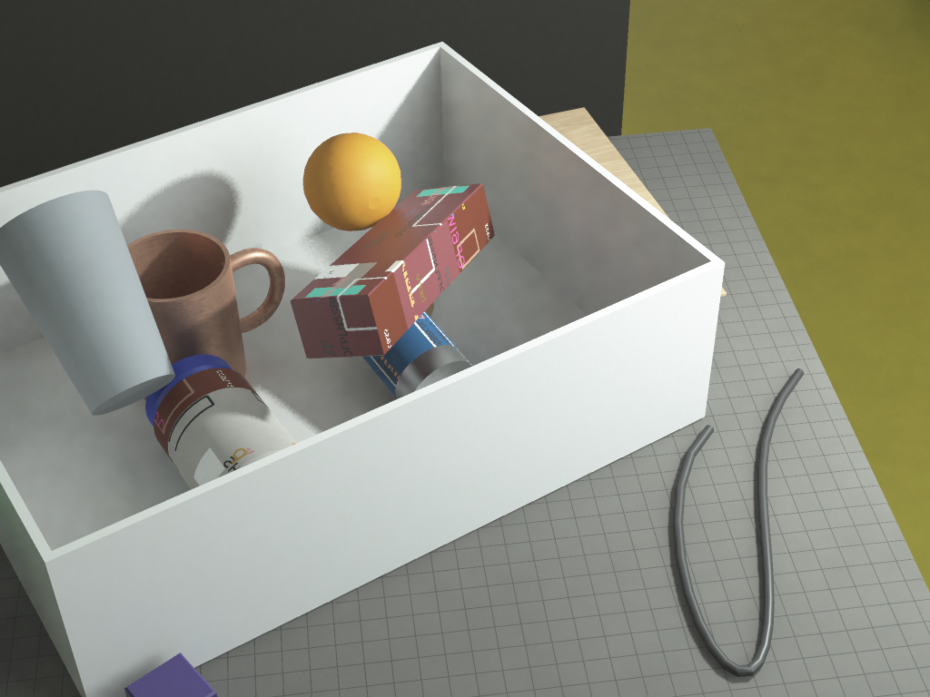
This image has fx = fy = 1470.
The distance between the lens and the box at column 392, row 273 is 32 inches.
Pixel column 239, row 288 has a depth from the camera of 39 inches.
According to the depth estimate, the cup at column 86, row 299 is 32 inches from the camera.
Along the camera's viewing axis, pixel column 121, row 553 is 27 inches out.
